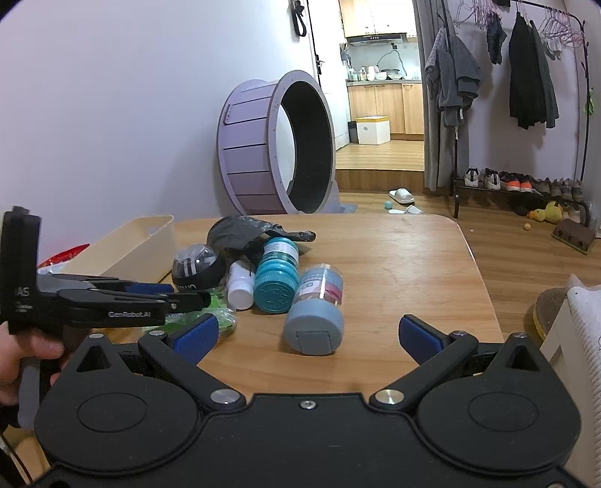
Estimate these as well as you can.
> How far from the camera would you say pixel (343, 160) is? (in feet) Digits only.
7.8
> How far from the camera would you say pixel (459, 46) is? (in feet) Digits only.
3.7
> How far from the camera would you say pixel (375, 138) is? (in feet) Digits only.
9.6
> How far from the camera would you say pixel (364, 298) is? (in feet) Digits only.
0.9
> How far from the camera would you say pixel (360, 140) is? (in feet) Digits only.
9.9
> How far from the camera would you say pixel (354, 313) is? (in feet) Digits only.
0.9
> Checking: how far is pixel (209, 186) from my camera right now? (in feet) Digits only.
4.2
